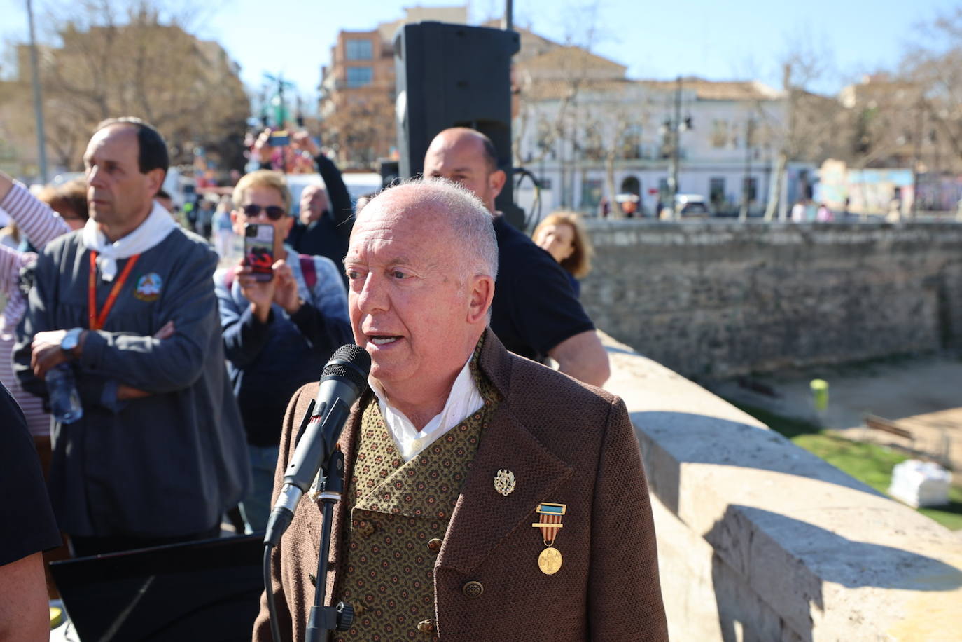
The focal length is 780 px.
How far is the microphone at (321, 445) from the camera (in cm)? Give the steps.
Opposite edges: (362, 348), (264, 545)
Physical size parallel to the image plane ≈ 35.6 cm
Size in pixels = √((362 − 264)² + (545 − 348)²) = 220 px
Distance from the camera = focal length × physical size / size in pixels = 780 × 35.6 / 220 = 126.2 cm
